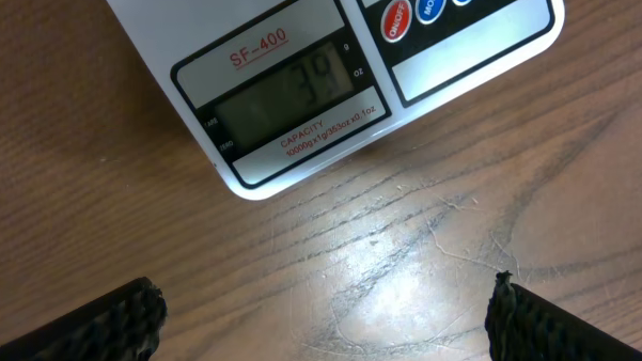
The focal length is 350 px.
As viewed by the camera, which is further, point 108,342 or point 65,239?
point 65,239

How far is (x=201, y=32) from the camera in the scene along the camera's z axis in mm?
126

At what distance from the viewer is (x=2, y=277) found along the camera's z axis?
0.560 feet

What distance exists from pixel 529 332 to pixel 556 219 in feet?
0.373

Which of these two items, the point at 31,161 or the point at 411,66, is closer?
the point at 411,66

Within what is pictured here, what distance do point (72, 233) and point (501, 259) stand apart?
0.693ft

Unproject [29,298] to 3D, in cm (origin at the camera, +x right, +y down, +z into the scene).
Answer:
(-14.5, 5.9, 17.4)

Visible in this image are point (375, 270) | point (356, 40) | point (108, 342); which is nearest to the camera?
point (108, 342)

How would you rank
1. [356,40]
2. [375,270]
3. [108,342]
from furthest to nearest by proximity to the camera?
[375,270]
[356,40]
[108,342]

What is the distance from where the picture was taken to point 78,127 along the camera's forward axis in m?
0.155

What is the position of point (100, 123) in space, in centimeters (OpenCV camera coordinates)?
(-9.8, -2.5, 15.5)

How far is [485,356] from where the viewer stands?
186 millimetres

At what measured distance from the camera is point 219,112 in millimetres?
135

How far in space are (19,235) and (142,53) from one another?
113mm

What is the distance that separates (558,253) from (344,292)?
111mm

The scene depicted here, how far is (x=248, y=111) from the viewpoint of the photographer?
0.446 feet

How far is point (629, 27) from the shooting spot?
14.9 cm

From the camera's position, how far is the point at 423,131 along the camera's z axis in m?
0.158

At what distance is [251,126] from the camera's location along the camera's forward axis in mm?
138

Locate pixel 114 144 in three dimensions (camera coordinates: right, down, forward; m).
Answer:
(-0.093, -0.016, 0.157)

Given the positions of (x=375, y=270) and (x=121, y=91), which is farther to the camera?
(x=375, y=270)

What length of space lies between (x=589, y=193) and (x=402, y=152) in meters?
0.097

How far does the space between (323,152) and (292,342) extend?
0.346 feet
